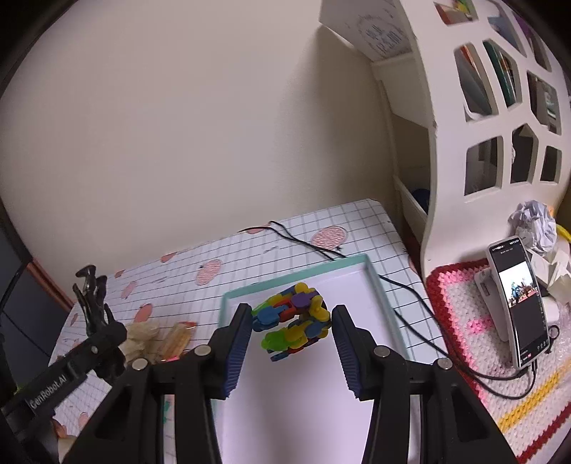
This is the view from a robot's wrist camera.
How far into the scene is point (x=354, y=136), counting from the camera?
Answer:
Approx. 16.6 inches
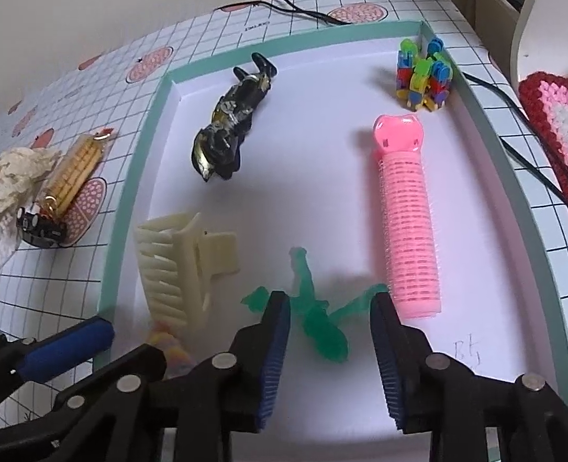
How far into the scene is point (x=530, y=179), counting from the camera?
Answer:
Approx. 6.2 inches
